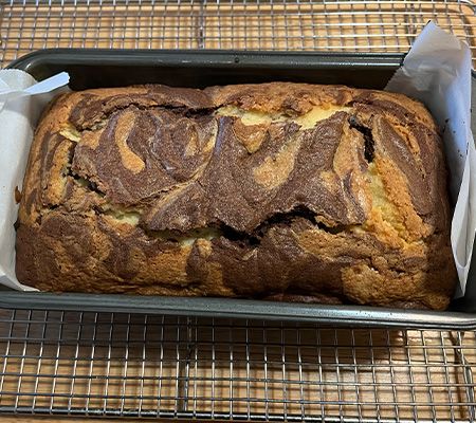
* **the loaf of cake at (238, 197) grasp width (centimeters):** 10.8
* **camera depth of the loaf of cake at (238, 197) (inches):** 15.6
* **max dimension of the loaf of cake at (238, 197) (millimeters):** 220
